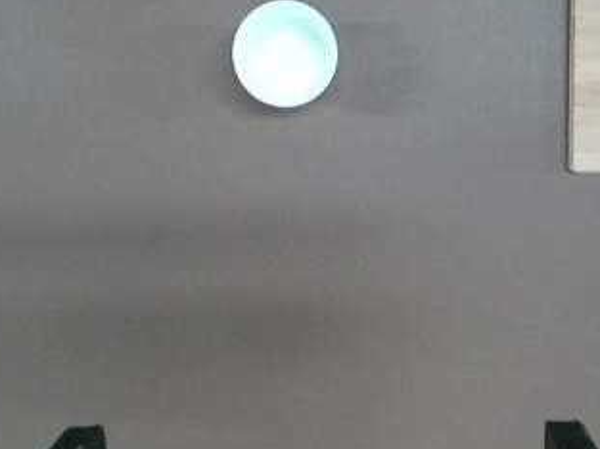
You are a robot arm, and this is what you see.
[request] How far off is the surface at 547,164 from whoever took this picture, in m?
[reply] 0.601m.
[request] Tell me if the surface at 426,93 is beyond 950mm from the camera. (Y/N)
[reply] N.
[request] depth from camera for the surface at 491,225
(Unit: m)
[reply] 0.614m.
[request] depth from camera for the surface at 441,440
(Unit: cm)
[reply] 64.9cm.
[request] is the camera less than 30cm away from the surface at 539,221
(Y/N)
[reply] N.
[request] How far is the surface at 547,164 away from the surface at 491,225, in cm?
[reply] 6.9cm.
